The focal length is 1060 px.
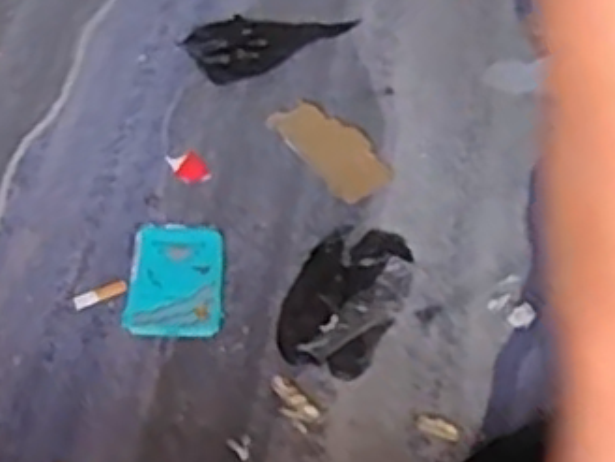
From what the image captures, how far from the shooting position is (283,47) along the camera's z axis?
1022 millimetres

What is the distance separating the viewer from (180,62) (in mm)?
1007

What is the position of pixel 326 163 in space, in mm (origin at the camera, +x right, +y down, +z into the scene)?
(16, -58, 937)

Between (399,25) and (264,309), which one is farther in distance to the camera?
(399,25)

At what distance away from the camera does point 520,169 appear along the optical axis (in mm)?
943

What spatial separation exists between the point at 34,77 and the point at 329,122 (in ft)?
0.912

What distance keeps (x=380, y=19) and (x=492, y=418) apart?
42.8cm

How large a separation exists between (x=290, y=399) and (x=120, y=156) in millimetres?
283

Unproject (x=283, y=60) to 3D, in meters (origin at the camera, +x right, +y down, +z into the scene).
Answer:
(-0.023, -0.160, 1.012)

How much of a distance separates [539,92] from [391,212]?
19.3cm

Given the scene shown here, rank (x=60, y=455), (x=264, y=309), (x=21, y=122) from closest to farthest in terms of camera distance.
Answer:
(x=60, y=455), (x=264, y=309), (x=21, y=122)

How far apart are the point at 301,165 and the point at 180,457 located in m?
0.292

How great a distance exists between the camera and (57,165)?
36.51 inches

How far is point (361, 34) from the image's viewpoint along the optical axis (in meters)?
1.037

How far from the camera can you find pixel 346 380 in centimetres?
81.3

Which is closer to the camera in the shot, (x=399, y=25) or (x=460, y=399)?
(x=460, y=399)

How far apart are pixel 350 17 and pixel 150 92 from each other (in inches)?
8.37

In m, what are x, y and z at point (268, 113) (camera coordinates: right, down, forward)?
(-0.036, -0.107, 0.974)

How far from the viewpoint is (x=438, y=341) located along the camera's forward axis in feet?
2.750

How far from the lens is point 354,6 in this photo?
1057 mm

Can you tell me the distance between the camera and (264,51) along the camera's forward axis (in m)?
1.015

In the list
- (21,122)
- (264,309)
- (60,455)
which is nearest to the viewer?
(60,455)

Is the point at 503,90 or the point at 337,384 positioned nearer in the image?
the point at 337,384
